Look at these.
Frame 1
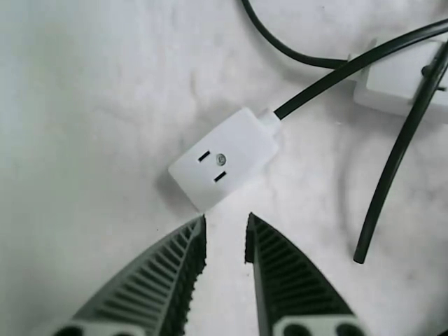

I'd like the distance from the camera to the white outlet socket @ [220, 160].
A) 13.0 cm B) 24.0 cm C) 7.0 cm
A) 13.0 cm
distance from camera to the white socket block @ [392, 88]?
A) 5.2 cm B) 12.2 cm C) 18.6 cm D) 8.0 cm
B) 12.2 cm
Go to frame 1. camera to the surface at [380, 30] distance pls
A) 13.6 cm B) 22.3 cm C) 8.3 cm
A) 13.6 cm
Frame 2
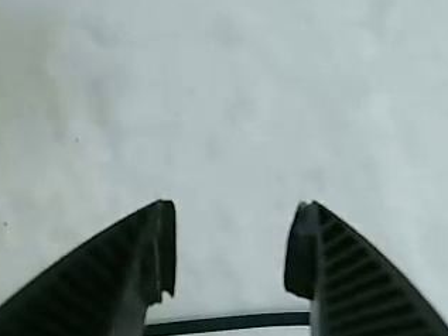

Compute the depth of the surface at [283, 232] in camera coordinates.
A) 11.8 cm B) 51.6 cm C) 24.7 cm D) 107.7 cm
C) 24.7 cm
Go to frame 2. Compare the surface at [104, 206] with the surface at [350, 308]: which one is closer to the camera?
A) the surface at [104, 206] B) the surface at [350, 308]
B) the surface at [350, 308]
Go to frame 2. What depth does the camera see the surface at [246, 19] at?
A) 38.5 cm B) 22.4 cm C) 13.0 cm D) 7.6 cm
B) 22.4 cm
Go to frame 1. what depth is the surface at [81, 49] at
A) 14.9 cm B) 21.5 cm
A) 14.9 cm
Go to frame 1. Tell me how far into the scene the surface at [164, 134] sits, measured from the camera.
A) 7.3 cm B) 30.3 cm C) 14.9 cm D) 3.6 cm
C) 14.9 cm
